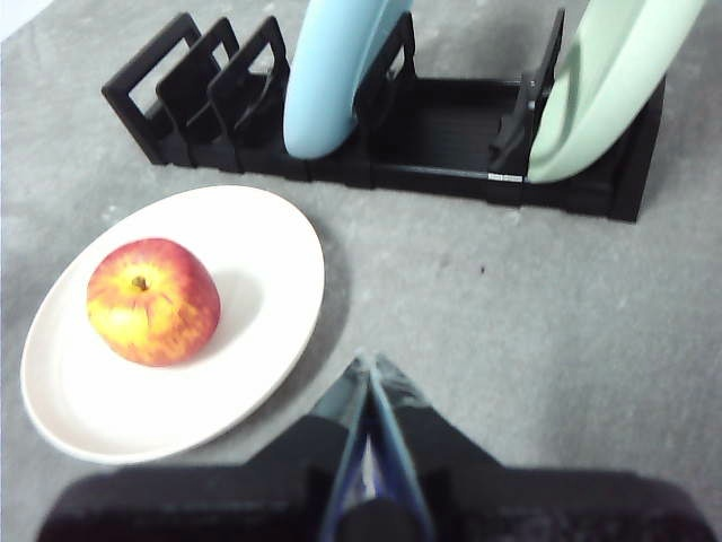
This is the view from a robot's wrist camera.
<question>i need the depth for the apple
Answer in cm. No need to be exact.</question>
<answer>Depth: 28 centimetres.</answer>
<question>how wide the apple is? Answer in cm. No need to be exact.</question>
<answer>About 7 centimetres.</answer>
<question>From this vantage point, how far off is the rack? Answer in cm. No need to be exact.</question>
<answer>The rack sits about 39 centimetres away.</answer>
